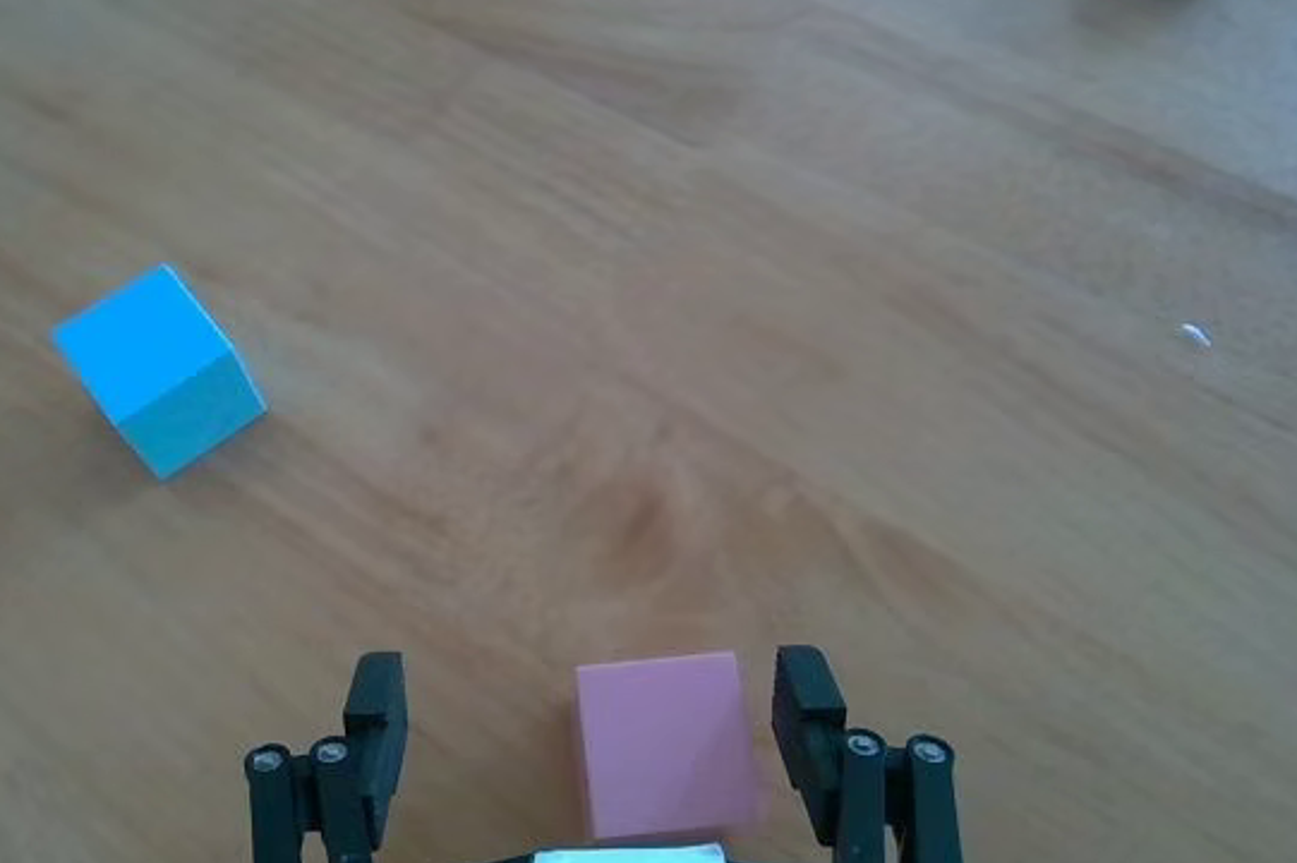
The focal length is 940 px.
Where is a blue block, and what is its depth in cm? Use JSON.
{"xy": [149, 355], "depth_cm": 20.4}
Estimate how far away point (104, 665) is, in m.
0.204
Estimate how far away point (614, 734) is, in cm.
16.9
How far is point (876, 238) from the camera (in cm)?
25.5
